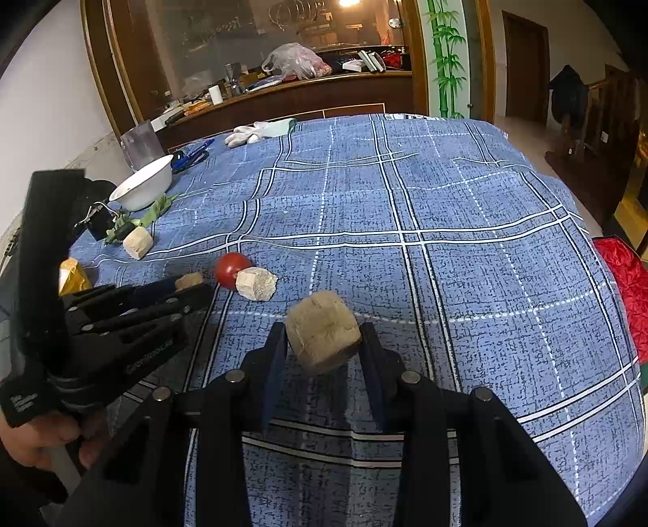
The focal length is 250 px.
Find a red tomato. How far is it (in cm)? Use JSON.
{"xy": [232, 270], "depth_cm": 16.6}
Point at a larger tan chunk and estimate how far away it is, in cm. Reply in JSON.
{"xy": [322, 337], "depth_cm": 9.8}
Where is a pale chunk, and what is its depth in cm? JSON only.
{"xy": [256, 284], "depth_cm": 15.6}
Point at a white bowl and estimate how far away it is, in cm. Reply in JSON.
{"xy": [142, 183], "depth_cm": 30.0}
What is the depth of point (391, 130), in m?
0.330
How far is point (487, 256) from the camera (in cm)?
15.5
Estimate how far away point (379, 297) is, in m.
0.152
